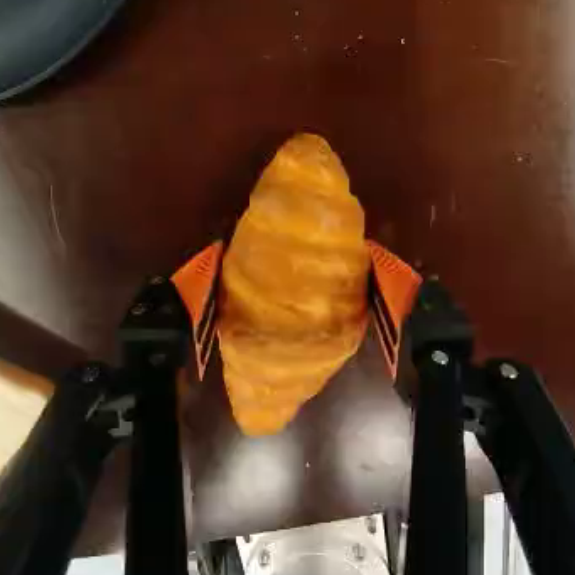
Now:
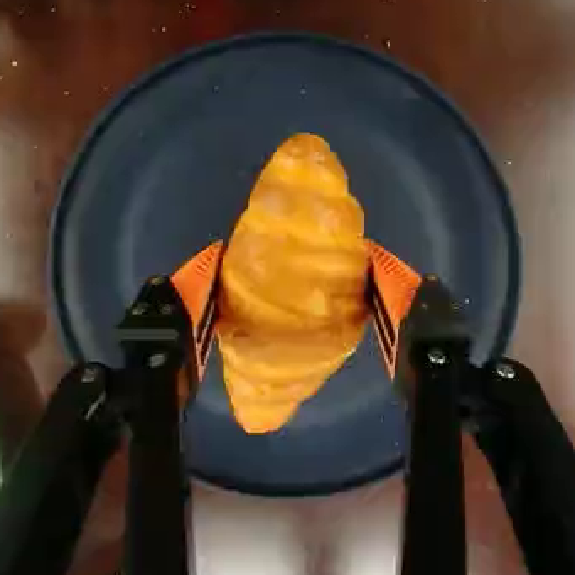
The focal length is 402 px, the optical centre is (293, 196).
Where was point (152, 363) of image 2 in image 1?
on the gripper
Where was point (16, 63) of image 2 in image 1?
out of view
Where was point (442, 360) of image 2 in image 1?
on the gripper
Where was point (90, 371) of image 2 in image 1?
on the gripper
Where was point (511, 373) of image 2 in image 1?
on the gripper
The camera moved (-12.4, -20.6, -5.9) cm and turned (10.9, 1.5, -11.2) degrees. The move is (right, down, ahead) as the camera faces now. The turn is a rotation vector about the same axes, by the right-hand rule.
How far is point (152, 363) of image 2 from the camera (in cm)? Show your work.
Match in image 1: it moves with the camera, so can't triangulate
Depth ≈ 12.1 cm
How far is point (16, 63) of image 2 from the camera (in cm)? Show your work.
Match in image 1: out of view, so can't triangulate
Depth ≈ 23.1 cm
